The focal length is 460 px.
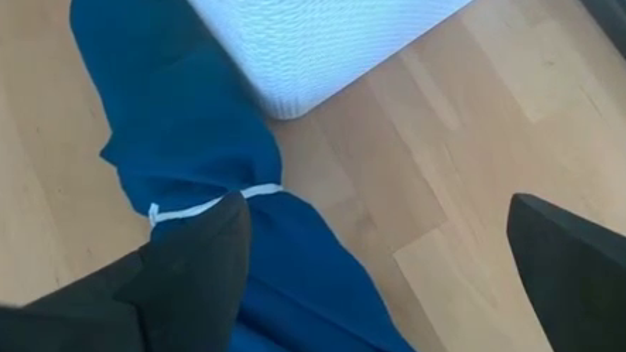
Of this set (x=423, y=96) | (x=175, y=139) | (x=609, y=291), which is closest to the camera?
(x=609, y=291)

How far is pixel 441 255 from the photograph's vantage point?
31.5 centimetres

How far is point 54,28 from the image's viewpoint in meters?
0.339

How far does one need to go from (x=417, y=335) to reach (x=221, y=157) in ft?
0.579

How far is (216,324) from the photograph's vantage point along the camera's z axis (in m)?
0.098

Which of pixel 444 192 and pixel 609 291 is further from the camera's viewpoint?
pixel 444 192

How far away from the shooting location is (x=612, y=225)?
0.323 metres

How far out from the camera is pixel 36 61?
0.333m

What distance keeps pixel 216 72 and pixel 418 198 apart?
0.162 m

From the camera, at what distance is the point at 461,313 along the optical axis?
308mm

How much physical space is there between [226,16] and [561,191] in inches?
10.60

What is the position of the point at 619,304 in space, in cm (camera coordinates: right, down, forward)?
(4.8, 2.0, 7.2)

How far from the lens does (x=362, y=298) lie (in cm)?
25.6

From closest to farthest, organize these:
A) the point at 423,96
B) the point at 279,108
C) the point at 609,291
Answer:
the point at 609,291 → the point at 279,108 → the point at 423,96

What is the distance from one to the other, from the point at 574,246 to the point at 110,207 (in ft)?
0.973

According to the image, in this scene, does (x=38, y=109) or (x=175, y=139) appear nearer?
(x=175, y=139)

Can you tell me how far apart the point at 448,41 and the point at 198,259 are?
31.7 cm

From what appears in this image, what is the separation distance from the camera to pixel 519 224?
0.100 metres

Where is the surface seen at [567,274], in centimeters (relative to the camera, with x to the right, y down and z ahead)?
(4.7, 1.8, 8.4)

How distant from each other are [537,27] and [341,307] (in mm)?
271

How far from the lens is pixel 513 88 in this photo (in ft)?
1.118

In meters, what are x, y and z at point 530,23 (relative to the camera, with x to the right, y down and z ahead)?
(0.174, -0.122, 0.352)
